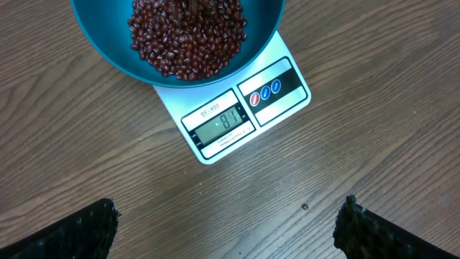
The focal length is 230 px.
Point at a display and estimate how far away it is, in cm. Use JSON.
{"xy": [227, 119], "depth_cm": 26.6}
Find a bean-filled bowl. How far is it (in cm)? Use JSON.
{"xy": [181, 43], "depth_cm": 22.2}
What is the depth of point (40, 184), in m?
0.268
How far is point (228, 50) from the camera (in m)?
0.234
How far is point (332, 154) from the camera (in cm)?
29.1
